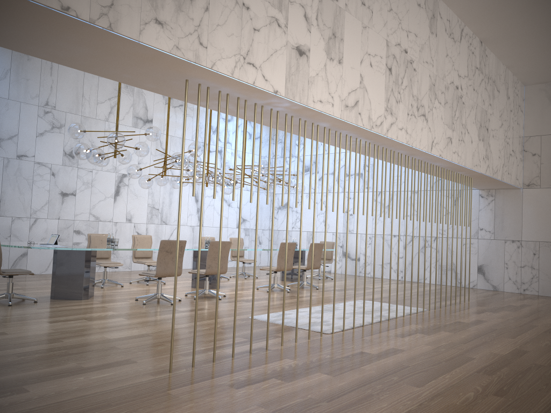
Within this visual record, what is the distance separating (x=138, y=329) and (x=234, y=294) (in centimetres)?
346

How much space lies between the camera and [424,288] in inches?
305

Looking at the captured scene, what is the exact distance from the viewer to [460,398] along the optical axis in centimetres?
360

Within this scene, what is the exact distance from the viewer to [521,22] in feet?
27.0

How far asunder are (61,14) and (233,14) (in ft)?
5.01

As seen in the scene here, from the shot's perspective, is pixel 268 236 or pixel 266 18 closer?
pixel 266 18

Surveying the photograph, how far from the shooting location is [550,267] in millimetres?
10937

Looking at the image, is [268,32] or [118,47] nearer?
[118,47]

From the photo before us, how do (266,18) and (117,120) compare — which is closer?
(266,18)

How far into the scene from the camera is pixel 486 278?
11.8 m

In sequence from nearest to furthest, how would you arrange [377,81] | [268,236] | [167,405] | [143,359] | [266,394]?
[167,405], [266,394], [143,359], [377,81], [268,236]

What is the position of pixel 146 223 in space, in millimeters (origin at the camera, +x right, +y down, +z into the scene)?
(-3464, 468, 12772)

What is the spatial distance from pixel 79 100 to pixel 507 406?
35.7 feet

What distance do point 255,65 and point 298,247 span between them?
26.7 ft

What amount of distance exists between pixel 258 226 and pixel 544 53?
965 cm

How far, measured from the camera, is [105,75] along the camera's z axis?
4204mm

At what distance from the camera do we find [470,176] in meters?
9.66

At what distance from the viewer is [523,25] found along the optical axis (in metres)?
8.36

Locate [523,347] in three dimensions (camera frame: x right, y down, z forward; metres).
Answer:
(2.85, 1.62, 5.47)

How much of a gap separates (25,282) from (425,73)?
810 cm

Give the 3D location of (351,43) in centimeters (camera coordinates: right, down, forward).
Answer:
(88, -189, 554)

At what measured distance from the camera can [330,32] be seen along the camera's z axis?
17.1ft

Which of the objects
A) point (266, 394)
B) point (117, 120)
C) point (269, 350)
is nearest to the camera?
point (266, 394)
